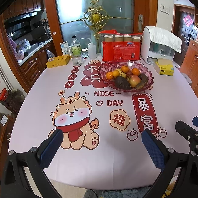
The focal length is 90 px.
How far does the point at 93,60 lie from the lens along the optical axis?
665 mm

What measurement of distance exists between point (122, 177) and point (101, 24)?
0.913m

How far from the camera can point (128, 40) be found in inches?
20.79

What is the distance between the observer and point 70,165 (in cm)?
24.9

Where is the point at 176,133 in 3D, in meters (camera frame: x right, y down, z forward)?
(0.331, 0.144, 0.275)

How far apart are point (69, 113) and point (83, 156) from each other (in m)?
0.188

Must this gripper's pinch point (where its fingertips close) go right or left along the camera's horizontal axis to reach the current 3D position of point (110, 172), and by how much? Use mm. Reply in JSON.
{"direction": "right", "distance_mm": 32}

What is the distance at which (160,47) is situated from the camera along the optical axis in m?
0.483

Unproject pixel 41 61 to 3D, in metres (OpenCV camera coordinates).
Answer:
(-1.119, -0.751, 1.467)

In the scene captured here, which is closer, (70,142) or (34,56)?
(70,142)

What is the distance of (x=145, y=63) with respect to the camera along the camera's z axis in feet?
2.004

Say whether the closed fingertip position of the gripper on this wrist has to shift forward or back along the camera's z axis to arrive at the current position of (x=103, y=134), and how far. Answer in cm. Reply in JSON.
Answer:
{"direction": "forward", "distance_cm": 18.8}

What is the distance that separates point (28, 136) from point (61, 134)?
37.0 cm

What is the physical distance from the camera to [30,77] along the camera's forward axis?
1.203 metres

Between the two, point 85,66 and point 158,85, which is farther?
point 85,66

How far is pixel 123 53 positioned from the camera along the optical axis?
582mm

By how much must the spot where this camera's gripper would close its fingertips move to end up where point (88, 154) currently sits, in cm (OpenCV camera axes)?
(-3.8, 14.6, 14.4)

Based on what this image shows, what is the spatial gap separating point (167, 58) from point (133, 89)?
1.476 ft

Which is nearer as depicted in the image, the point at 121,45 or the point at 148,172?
the point at 148,172

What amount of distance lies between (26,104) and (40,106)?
131 mm

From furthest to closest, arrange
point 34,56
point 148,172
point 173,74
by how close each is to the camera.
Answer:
point 34,56 → point 173,74 → point 148,172

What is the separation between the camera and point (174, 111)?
345 millimetres

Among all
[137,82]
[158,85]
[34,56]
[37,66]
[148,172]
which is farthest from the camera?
[37,66]

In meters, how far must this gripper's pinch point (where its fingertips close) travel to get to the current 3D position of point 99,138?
0.205

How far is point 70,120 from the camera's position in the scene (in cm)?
36.0

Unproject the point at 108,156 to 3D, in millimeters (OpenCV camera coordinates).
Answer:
(29, 190, 265)

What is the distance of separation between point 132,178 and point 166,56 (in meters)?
0.751
